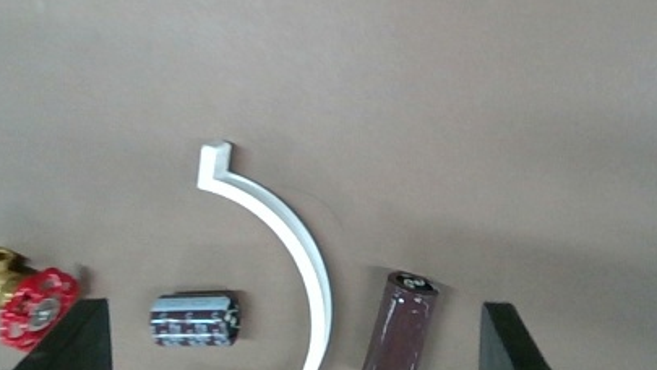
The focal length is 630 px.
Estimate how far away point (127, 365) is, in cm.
39.9
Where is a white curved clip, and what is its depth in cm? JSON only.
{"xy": [297, 262], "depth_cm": 35.0}
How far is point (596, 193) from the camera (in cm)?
34.3
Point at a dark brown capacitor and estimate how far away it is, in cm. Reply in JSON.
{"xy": [396, 333], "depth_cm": 34.4}
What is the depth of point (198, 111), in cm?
38.4
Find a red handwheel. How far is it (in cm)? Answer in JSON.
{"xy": [18, 294], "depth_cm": 36.5}
